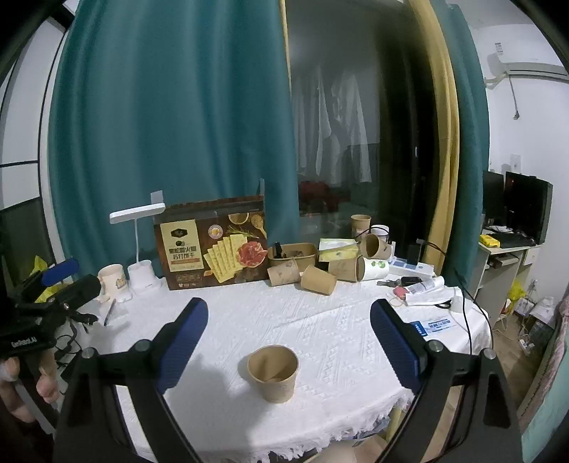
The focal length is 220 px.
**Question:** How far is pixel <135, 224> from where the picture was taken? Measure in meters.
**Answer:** 0.513 m.

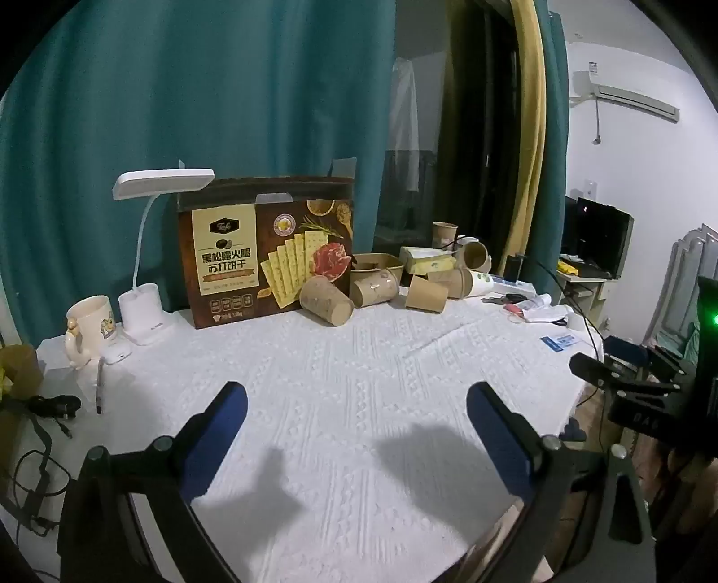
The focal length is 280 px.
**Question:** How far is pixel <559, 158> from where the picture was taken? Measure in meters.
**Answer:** 0.819 m.

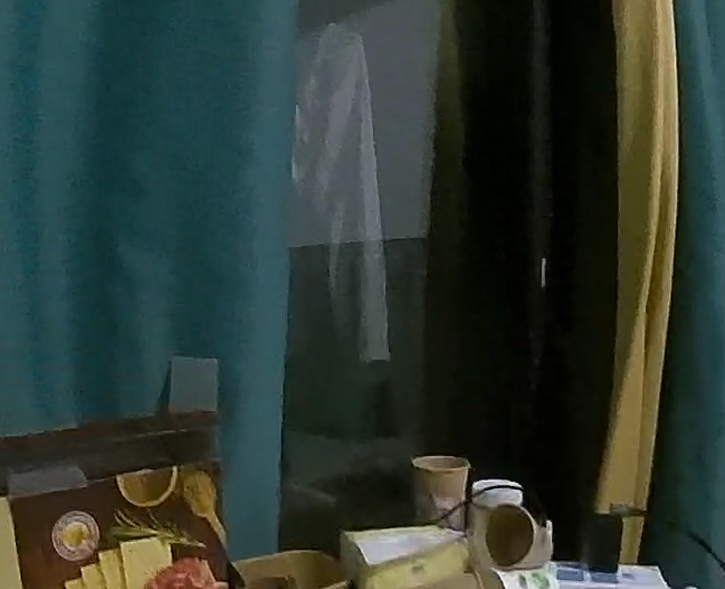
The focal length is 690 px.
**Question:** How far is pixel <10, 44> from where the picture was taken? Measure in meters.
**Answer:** 0.561 m.

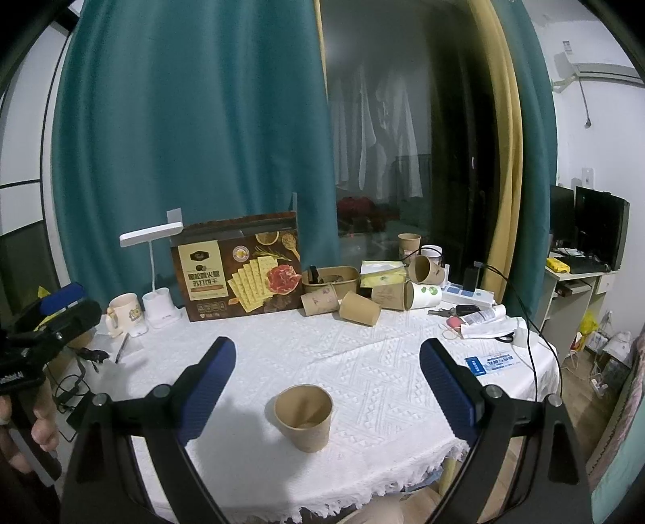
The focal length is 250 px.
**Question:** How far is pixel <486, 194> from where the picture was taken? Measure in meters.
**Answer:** 0.930 m.

